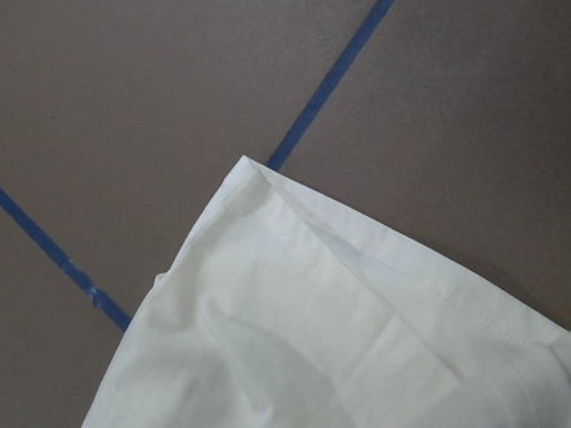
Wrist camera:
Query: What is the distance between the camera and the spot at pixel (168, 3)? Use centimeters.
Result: Roughly 44.3 centimeters
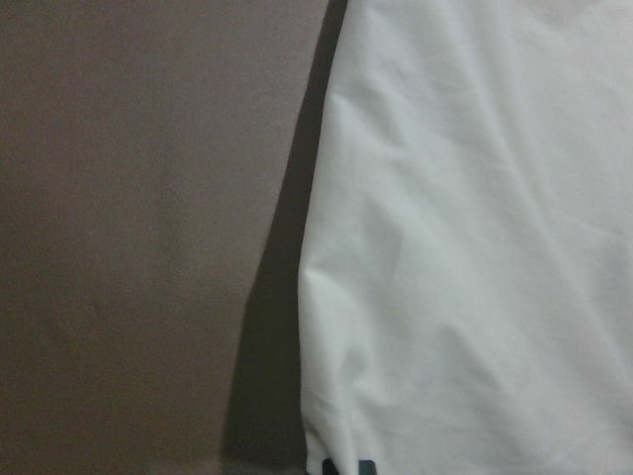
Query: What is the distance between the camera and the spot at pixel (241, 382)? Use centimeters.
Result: Roughly 15.9 centimeters
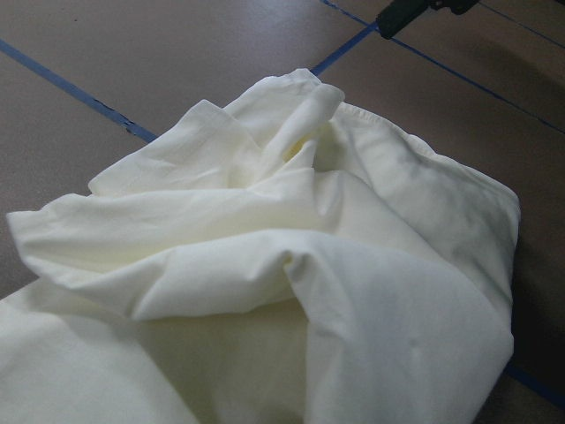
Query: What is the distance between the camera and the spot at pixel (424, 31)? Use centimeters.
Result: Roughly 61.2 centimeters
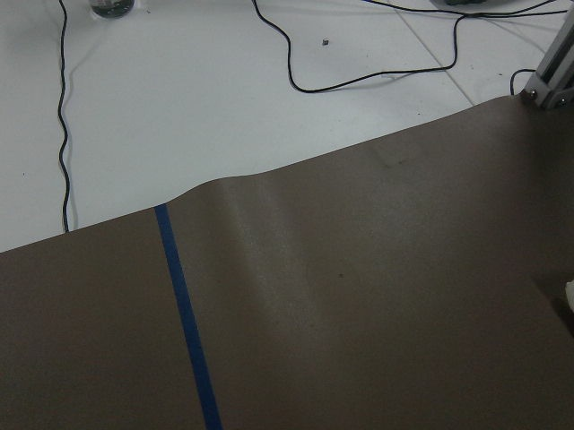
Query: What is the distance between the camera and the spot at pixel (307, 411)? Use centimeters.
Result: Roughly 27.7 centimeters
